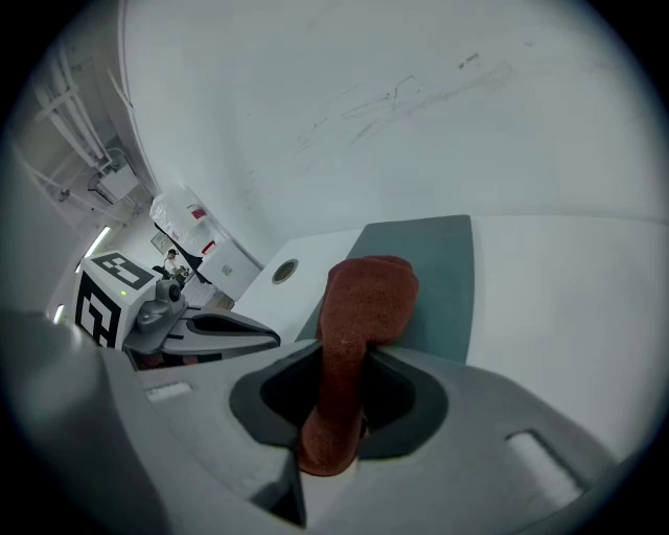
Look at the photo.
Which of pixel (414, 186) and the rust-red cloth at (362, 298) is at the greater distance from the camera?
pixel (414, 186)
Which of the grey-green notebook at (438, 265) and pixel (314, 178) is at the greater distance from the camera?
pixel (314, 178)
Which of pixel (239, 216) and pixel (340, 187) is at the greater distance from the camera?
pixel (239, 216)
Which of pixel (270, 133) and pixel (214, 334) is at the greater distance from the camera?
pixel (270, 133)
